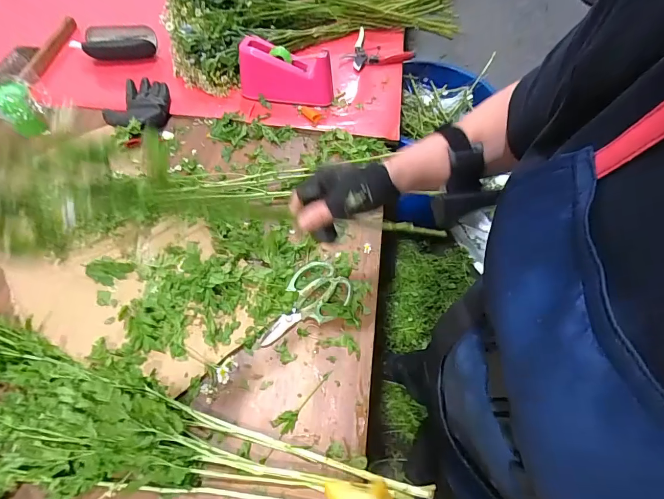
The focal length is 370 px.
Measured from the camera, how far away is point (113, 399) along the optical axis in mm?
434

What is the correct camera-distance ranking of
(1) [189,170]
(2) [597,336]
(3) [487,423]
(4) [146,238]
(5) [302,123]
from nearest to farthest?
(2) [597,336]
(3) [487,423]
(4) [146,238]
(1) [189,170]
(5) [302,123]

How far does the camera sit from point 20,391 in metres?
0.482

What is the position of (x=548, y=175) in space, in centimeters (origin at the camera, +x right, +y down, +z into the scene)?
(13.1, -4.5, 22.2)

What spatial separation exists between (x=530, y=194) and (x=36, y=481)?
583 millimetres

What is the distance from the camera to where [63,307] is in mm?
537

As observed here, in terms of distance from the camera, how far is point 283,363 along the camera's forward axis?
20.44 inches

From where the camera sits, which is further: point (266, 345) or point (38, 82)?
point (38, 82)

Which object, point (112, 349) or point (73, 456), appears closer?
point (73, 456)

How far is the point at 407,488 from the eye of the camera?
1.431ft

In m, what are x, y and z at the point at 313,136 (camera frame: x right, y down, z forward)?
(-0.039, -0.242, 0.789)

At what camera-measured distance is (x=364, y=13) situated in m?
1.033

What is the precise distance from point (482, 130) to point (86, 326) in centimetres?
58.3

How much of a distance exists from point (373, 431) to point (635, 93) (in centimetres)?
116.5

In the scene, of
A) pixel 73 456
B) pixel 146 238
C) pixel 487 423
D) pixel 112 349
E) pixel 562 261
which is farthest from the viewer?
pixel 146 238

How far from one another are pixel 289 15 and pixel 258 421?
0.970m

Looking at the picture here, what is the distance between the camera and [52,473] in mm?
422

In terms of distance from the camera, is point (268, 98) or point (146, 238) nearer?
point (146, 238)

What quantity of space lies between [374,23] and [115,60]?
69.5cm

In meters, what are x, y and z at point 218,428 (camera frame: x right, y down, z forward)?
(-0.143, 0.225, 0.462)

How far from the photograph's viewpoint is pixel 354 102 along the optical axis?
84.2 centimetres

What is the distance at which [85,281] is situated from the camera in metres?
0.568

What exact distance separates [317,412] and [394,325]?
35.29 inches
